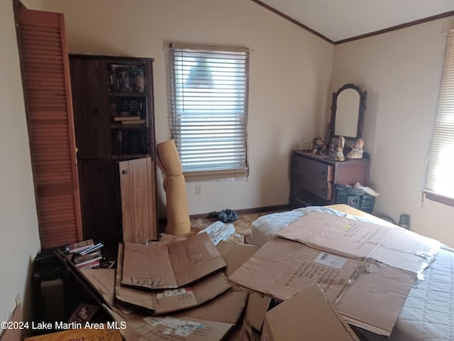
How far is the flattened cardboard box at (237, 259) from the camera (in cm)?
159.5
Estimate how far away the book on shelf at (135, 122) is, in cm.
301.1
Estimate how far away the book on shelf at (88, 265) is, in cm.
193.7
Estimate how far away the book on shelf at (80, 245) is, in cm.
207.4
